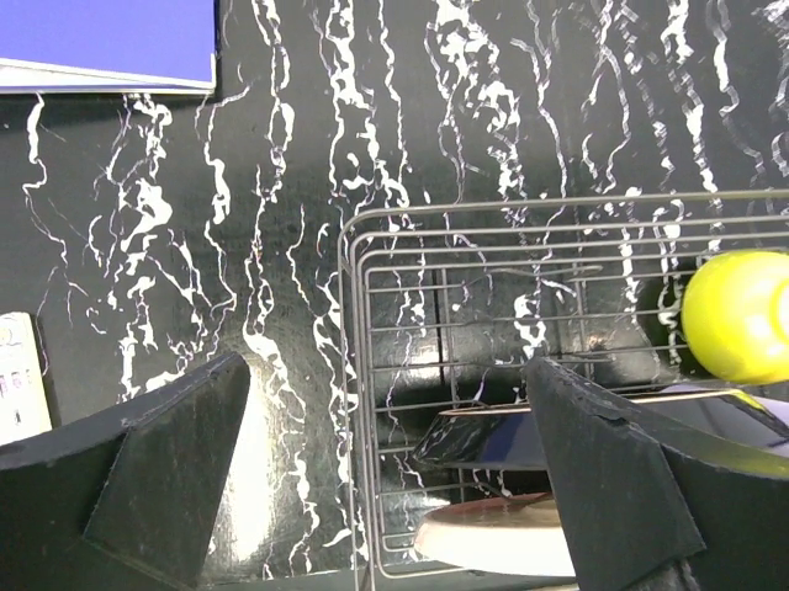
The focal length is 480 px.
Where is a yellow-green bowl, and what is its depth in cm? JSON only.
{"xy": [735, 301], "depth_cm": 35.3}
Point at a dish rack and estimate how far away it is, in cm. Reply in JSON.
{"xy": [459, 292], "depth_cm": 39.7}
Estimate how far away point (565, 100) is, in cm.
42.9
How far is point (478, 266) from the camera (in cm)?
40.2
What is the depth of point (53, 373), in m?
0.357
